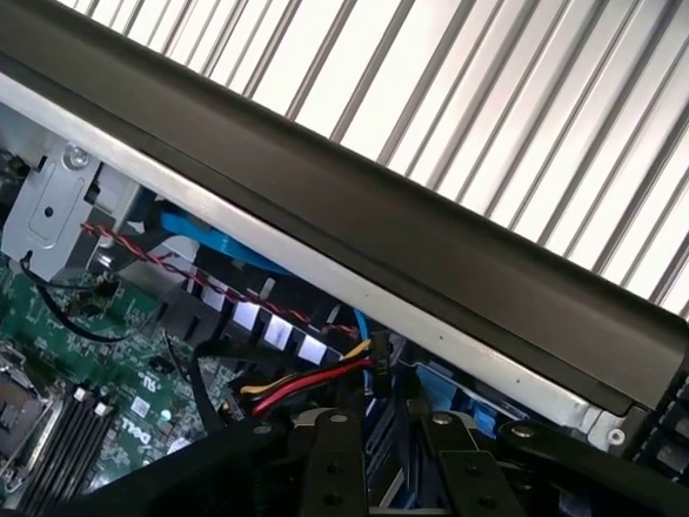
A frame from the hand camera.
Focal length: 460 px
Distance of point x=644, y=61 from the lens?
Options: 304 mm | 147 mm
304 mm
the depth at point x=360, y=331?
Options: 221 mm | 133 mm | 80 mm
221 mm
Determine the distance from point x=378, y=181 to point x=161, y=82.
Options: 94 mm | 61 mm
94 mm
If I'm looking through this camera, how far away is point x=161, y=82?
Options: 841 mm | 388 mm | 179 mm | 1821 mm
179 mm
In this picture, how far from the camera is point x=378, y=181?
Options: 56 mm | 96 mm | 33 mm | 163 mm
163 mm
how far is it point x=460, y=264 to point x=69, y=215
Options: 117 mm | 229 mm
229 mm
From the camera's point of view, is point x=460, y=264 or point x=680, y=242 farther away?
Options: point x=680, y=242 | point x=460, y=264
point x=680, y=242
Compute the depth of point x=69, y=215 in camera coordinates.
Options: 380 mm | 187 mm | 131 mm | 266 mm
266 mm
